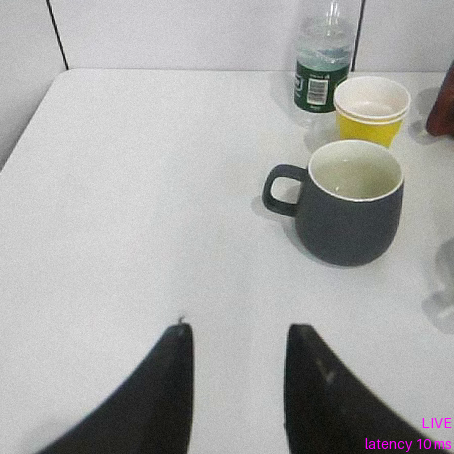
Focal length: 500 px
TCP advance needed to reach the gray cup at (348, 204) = 10.4 inches
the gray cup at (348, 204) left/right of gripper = Right
